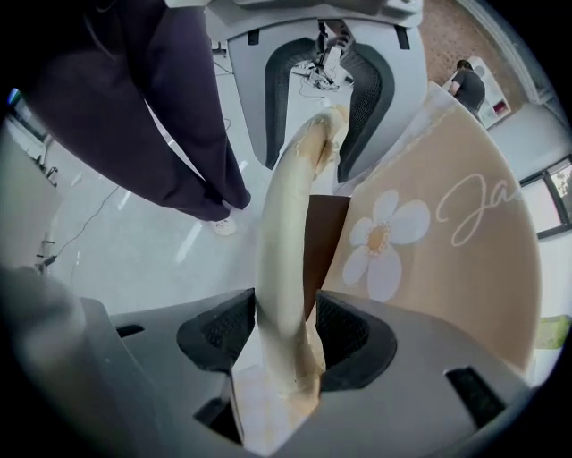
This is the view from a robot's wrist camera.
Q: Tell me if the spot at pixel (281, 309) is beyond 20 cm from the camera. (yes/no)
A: No.
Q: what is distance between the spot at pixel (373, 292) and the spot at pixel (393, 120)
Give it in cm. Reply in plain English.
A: The distance is about 18.3 cm.
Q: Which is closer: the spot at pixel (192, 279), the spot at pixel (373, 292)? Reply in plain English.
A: The spot at pixel (373, 292) is closer.
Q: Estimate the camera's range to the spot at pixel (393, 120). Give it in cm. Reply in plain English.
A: Estimated at 5.8 cm.
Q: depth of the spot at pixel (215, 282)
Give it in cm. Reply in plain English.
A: 64.2 cm from the camera.
